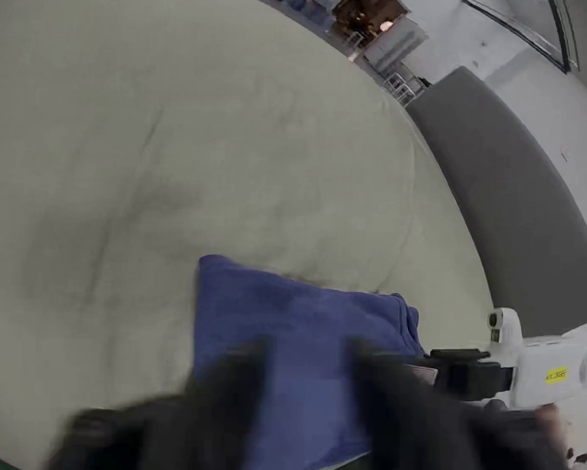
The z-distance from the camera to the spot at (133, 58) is 24 centimetres.
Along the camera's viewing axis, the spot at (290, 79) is 48 centimetres out.
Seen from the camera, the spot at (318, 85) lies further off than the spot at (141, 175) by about 37 centimetres.
